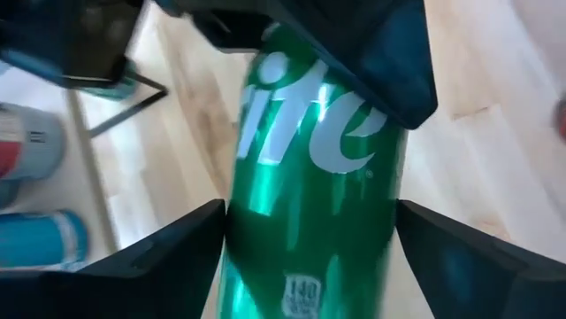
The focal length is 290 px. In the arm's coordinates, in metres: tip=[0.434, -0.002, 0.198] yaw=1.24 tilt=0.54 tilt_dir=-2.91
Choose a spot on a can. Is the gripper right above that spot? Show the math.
Can: pixel (314, 177)
Spot straight below the gripper: (311, 212)
Offset right in the image ≈ 0.008 m
Offset up in the image ≈ 0.011 m
Image right, in the arm's axes = (cos(yaw), sin(yaw)) = (cos(1.24), sin(1.24)) = (0.325, 0.946)
Image up, in the arm's axes = (-sin(yaw), cos(yaw)) = (-0.946, 0.325)
Move = offset right · image right + offset up · image up = 0.008 · (0.325, 0.946) + 0.011 · (-0.946, 0.325) = (-0.008, 0.011) m
Target = tip + move = (0.434, -0.002) + (-0.008, 0.011) = (0.426, 0.009) m
Distance to move = √((-0.008)² + 0.011²) = 0.014 m
Lined up (within 0.02 m)? 0.014 < 0.02, so yes
